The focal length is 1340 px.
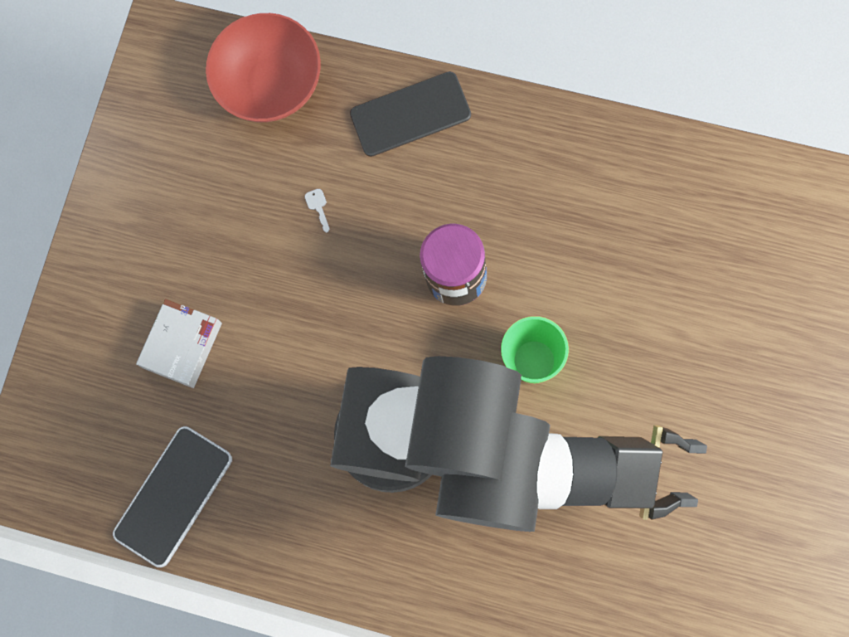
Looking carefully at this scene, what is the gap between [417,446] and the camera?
1.304 metres

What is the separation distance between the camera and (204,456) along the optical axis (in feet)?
5.241

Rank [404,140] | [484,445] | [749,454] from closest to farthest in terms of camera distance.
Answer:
1. [484,445]
2. [749,454]
3. [404,140]

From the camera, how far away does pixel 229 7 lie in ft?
8.195

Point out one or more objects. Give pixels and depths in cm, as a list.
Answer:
- cup (535,348): 160.1 cm
- phone (172,497): 159.0 cm

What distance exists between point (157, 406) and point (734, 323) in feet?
2.300

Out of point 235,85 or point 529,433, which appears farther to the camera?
point 235,85

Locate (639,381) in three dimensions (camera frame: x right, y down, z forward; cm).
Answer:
(25.6, 7.4, 158.8)

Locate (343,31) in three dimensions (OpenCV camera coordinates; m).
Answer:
(-0.149, -0.530, 2.472)

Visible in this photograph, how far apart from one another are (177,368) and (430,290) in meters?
0.318

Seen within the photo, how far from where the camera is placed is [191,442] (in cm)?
160.2

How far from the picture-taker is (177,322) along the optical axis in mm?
1615

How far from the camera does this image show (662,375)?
5.210 feet

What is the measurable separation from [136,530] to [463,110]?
64.8 centimetres

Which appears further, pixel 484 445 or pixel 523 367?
pixel 523 367

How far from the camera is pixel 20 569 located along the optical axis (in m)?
2.304

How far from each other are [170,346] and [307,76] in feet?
1.250

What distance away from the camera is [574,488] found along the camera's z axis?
4.440 feet
